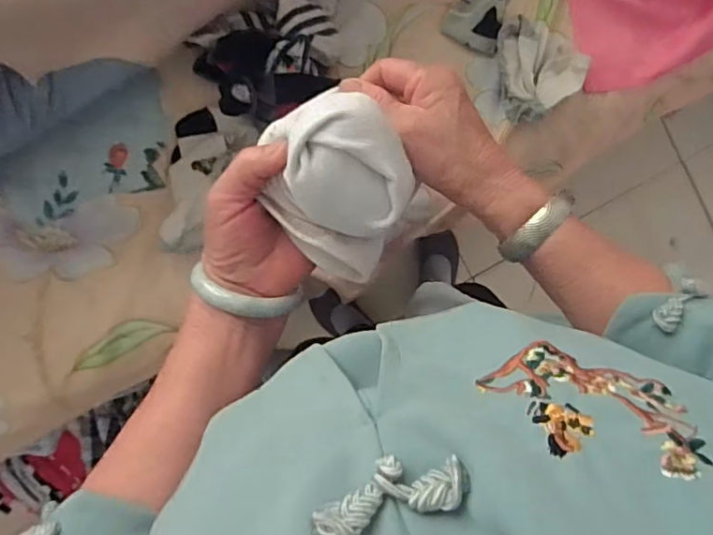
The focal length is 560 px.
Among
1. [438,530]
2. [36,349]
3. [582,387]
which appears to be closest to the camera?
[438,530]

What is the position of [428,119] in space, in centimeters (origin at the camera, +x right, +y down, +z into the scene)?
(4.6, -9.3, 33.9)

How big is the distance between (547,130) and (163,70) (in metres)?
0.488

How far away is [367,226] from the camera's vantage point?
33.1cm

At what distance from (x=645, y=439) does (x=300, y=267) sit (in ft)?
0.805

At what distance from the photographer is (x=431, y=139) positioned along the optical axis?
1.104 feet

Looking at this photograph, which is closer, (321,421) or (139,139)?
(321,421)

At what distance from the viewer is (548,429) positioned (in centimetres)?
20.6

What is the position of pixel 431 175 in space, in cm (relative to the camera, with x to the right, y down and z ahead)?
(4.9, -5.9, 35.0)

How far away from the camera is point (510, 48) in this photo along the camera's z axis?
2.200 feet

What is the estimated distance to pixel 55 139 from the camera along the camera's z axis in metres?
0.732

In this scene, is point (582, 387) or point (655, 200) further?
point (655, 200)

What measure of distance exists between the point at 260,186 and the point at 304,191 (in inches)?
1.88

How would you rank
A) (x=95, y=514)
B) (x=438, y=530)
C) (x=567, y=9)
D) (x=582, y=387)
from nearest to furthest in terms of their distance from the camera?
(x=438, y=530), (x=582, y=387), (x=95, y=514), (x=567, y=9)

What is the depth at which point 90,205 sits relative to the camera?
737mm

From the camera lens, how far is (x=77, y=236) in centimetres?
74.0

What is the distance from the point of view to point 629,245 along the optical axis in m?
1.299

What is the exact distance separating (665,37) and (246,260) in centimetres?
64.4

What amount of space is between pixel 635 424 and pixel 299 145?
21.2 centimetres

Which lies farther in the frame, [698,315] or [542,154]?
[542,154]

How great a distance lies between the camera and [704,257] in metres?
1.236

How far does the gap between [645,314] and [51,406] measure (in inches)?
28.20

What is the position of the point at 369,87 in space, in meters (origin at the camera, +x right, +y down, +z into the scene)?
(0.010, -0.121, 0.369)
